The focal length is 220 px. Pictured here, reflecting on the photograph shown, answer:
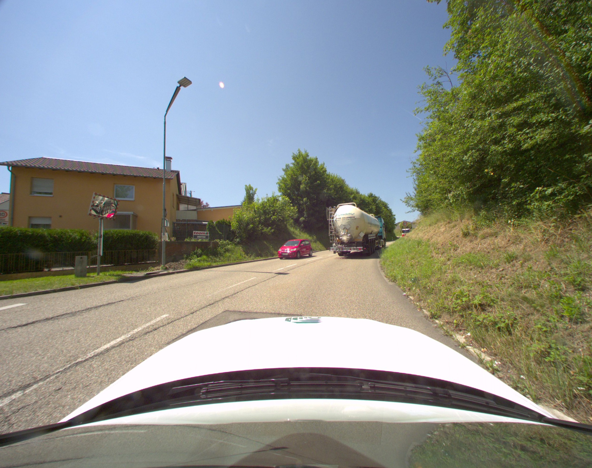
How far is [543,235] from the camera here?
3772mm

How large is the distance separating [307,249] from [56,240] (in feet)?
46.2

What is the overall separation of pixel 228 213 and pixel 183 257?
15839mm

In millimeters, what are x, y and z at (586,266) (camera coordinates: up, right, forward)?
(-411, 3493, 2704)

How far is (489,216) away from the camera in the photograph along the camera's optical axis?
580 cm

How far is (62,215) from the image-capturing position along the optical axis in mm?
15777

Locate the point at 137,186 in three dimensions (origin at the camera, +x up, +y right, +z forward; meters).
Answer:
(3.66, -13.02, 17.77)

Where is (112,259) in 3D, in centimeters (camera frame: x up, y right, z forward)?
(-133, -932, 1101)

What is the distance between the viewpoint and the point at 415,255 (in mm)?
8274

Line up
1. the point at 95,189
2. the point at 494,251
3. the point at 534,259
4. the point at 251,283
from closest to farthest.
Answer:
the point at 534,259 < the point at 494,251 < the point at 251,283 < the point at 95,189

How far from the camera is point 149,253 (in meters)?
12.3

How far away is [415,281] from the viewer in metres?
5.65

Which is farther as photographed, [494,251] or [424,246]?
[424,246]

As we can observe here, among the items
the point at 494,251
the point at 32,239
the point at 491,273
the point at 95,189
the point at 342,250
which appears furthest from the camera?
the point at 95,189

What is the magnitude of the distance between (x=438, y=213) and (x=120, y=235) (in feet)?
52.2

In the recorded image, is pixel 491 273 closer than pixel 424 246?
Yes

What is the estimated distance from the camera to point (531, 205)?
391 centimetres

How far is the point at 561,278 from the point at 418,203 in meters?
14.2

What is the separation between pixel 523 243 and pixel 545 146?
1673mm

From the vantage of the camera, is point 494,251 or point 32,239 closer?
point 494,251

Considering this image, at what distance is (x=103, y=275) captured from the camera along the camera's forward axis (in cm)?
896

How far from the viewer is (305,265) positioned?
1281cm

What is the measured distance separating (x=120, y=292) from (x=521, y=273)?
31.9 ft
